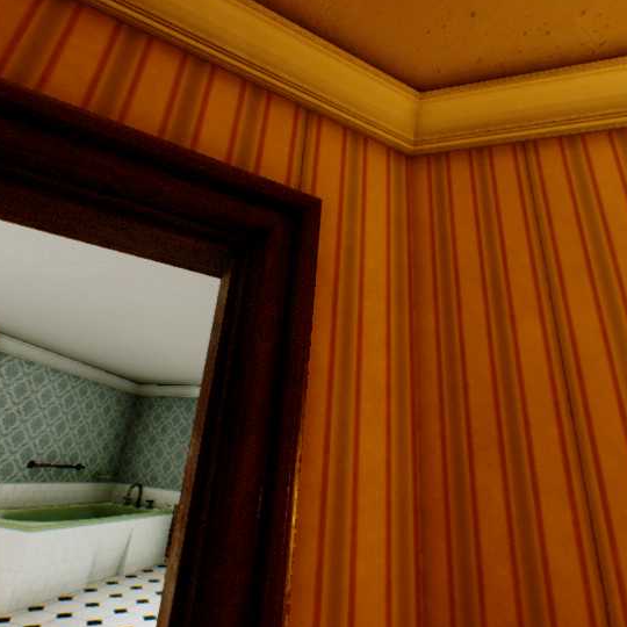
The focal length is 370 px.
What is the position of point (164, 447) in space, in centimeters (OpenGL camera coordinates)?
(-305, -274, -739)

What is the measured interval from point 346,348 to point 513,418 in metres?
0.53

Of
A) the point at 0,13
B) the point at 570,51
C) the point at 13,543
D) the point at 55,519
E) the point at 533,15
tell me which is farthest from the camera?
the point at 55,519

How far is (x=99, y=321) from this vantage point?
447 centimetres

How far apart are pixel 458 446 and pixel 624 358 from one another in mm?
547

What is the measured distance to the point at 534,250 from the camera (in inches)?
51.8

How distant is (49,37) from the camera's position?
1059mm

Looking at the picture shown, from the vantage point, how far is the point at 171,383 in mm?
7737

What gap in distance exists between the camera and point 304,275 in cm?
98

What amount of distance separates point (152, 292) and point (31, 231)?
3.54ft

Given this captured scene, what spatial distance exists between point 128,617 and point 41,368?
3.91m

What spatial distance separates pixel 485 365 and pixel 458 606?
67 cm

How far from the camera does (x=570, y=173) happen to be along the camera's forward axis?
1405 mm

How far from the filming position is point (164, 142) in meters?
0.93

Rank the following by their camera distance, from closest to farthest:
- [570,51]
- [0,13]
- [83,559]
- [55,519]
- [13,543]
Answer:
[0,13] → [570,51] → [13,543] → [83,559] → [55,519]

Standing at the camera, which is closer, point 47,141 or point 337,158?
point 47,141

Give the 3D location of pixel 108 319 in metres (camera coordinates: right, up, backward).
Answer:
(-2.48, -0.08, -4.40)

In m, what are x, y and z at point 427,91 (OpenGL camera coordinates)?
(0.47, 0.92, -1.58)

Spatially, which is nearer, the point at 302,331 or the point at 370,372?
the point at 302,331

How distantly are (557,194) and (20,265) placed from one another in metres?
3.99

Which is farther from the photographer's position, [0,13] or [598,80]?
[598,80]

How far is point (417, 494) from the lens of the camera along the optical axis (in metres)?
1.09

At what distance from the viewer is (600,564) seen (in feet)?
3.08
